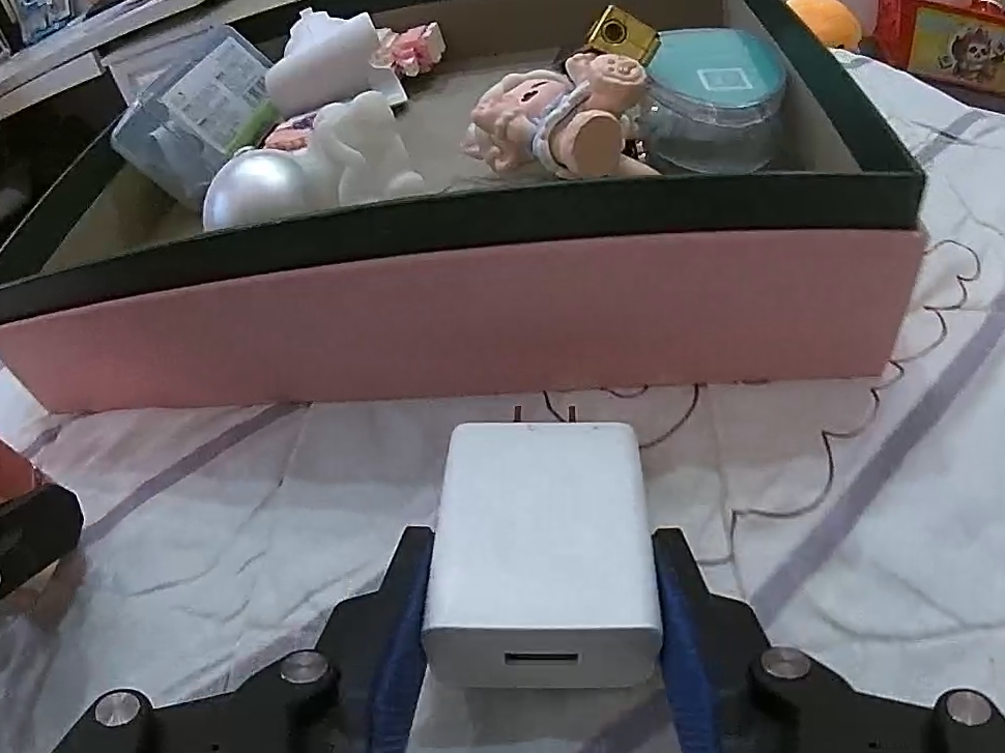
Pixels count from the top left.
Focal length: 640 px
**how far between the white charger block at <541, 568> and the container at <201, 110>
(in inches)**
around 9.6 inches

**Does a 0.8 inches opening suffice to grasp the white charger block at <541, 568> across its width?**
no

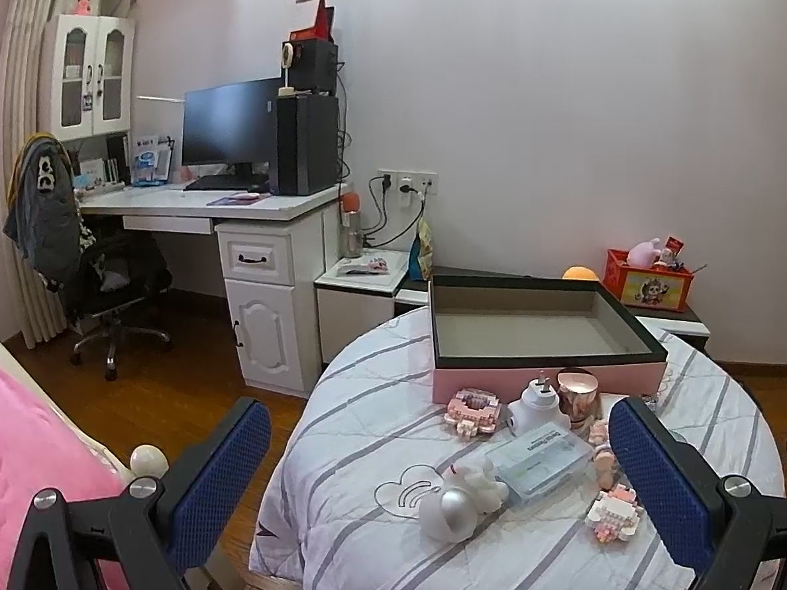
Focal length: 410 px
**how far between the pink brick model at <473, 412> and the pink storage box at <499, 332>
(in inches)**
around 8.4 inches

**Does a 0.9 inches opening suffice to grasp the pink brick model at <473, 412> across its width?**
no

